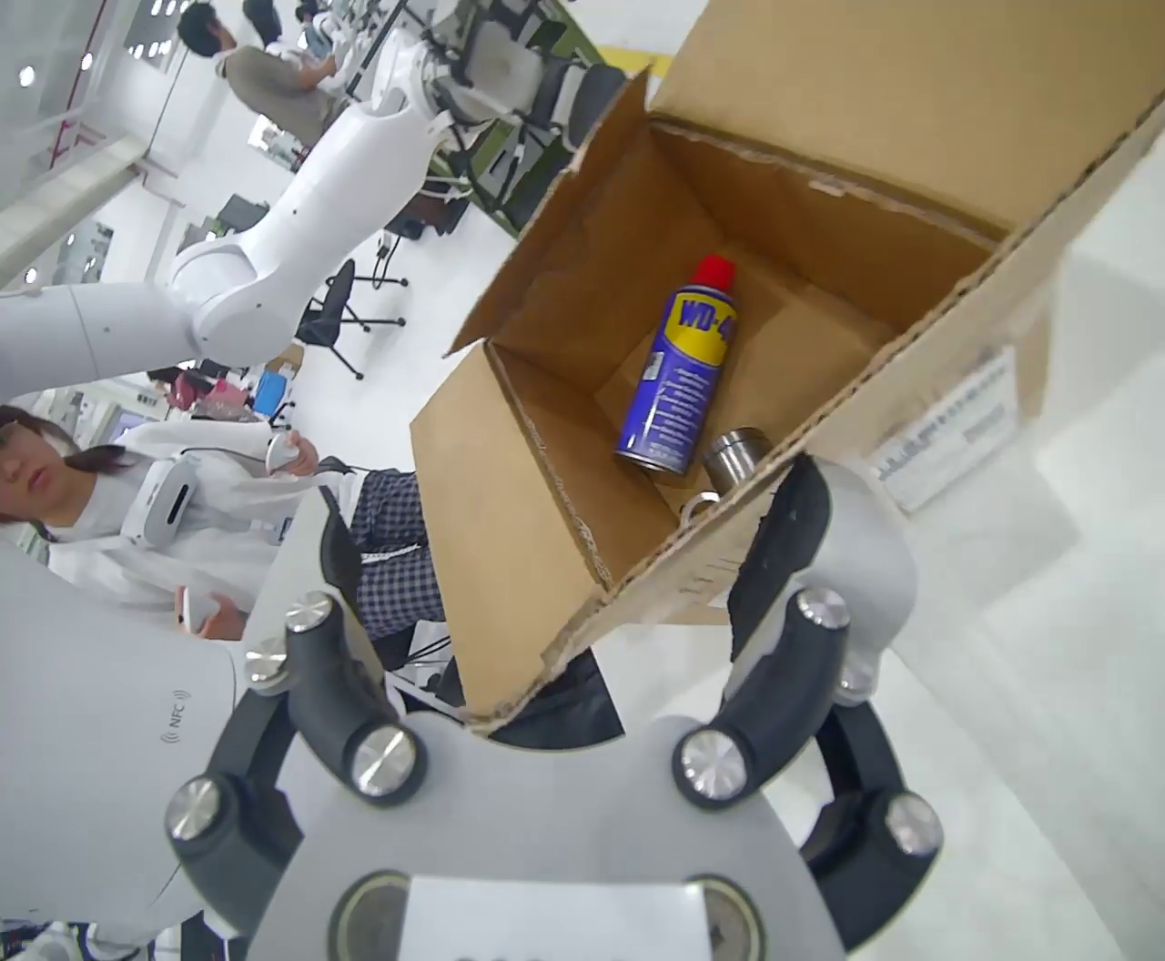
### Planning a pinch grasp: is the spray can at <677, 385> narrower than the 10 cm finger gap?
Yes.

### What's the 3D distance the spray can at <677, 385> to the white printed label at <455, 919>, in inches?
14.2 in.

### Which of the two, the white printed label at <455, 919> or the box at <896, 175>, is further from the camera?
The box.

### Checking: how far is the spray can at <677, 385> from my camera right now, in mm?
368 mm.

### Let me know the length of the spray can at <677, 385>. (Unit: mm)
197 mm.

